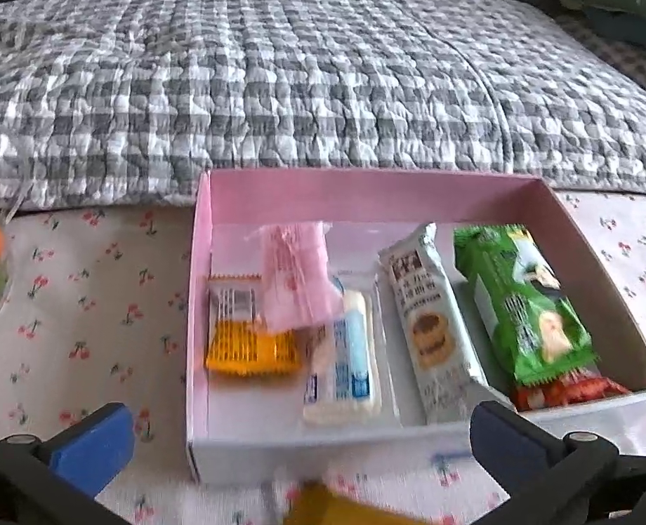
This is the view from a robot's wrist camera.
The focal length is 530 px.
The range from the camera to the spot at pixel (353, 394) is 24cm.
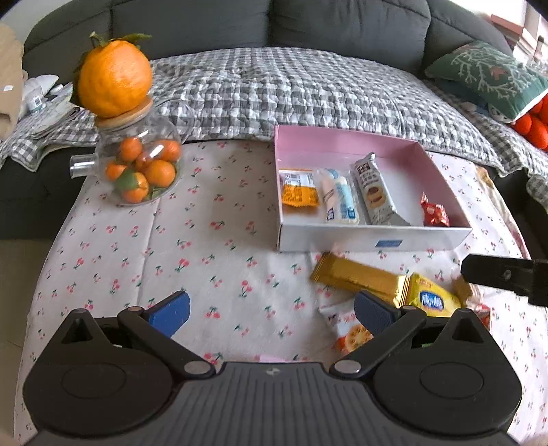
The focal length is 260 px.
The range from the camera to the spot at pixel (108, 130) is 24cm.
